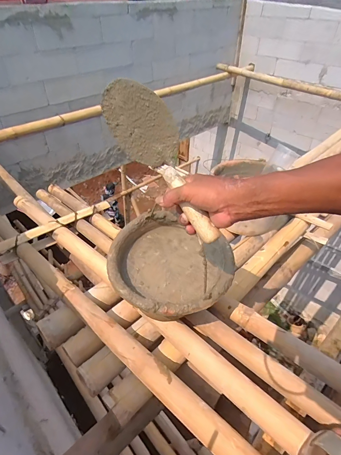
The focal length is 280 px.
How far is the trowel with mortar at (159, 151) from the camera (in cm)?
42.3
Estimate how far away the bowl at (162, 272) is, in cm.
57.6
